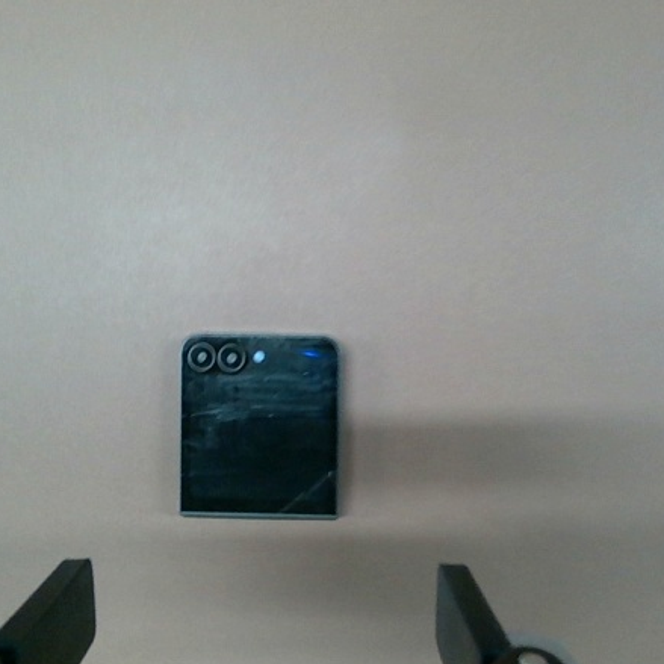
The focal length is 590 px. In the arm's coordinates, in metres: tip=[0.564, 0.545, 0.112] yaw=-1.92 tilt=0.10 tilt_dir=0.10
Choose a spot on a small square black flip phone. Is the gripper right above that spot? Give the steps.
Small square black flip phone: at (259, 427)
Spot straight below the gripper: (293, 490)
Gap right in the picture ≈ -0.015 m
Gap up in the picture ≈ 0.029 m
Picture right, in the arm's axes = (cos(yaw), sin(yaw)) = (cos(-1.92), sin(-1.92)) = (-0.342, -0.940)
Picture up, in the arm's axes = (-sin(yaw), cos(yaw)) = (0.940, -0.342)
Move = gap right × picture right + gap up × picture up = -0.015 × (-0.342, -0.940) + 0.029 × (0.940, -0.342) = (0.032, 0.004) m
Goal = tip + move = (0.564, 0.545) + (0.032, 0.004) = (0.596, 0.549) m
Length of the move = √(0.032² + 0.004²) = 0.032 m
Lined up (within 0.02 m)? 0.032 ≥ 0.02, so no
